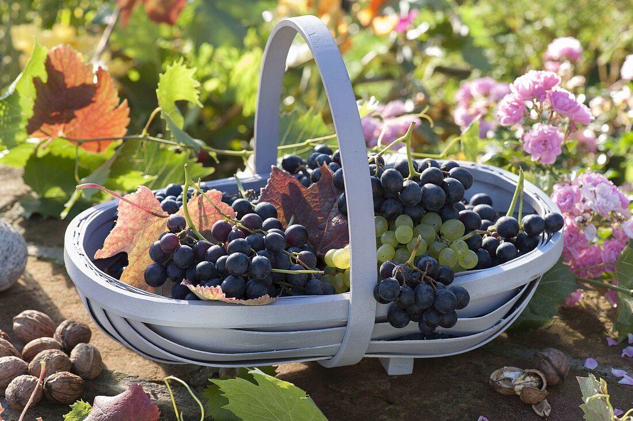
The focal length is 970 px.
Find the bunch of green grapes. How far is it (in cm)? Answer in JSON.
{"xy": [430, 242], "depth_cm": 86.8}
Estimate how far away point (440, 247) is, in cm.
85.8
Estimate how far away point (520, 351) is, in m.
0.966
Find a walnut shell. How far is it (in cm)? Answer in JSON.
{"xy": [33, 325], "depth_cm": 96.9}
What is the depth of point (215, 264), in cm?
82.1
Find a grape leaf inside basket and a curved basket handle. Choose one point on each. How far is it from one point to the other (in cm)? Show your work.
Grape leaf inside basket: pixel (150, 230), depth ≈ 87.9 cm
Curved basket handle: pixel (348, 160), depth ≈ 77.4 cm
Difference across the image ≈ 18.5 cm
Depth difference = 87.9 − 77.4 = 10.5 cm
Straight-line distance = √(difference across the image² + depth difference²) = √(18.5² + 10.5²) = 21.3 cm
